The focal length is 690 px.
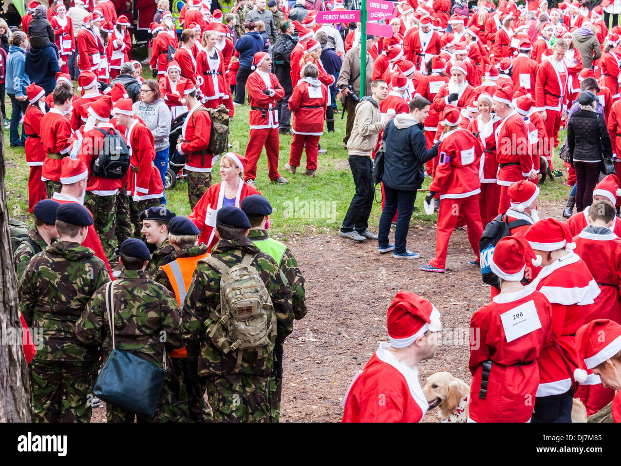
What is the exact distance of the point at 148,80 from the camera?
977cm

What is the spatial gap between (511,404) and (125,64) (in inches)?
369

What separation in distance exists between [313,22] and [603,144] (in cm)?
886

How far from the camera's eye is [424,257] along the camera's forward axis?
963 centimetres

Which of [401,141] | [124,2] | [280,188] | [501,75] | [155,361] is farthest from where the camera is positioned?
[124,2]

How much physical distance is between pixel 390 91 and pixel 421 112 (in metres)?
2.41

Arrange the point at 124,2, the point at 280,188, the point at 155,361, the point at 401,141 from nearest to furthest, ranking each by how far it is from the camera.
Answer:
the point at 155,361 < the point at 401,141 < the point at 280,188 < the point at 124,2

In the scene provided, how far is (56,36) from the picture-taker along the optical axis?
727 inches

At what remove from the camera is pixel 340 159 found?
14.0 m

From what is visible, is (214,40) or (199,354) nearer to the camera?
(199,354)

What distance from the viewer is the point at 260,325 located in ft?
14.2

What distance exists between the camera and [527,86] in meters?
13.9

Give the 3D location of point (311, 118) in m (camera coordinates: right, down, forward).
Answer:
(0.02, -2.03, 12.20)

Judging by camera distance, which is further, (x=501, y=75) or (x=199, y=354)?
(x=501, y=75)

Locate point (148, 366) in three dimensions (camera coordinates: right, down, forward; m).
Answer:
(-1.06, 0.87, 4.50)

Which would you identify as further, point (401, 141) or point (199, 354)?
point (401, 141)

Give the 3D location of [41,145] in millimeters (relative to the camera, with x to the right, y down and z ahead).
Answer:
(-3725, -1202, 9512)

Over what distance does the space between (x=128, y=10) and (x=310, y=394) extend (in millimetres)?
19233

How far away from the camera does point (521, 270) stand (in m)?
4.38

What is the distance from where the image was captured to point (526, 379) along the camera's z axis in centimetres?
432

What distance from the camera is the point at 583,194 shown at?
10.8m

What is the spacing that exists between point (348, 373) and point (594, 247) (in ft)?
8.08

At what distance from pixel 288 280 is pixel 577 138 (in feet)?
23.2
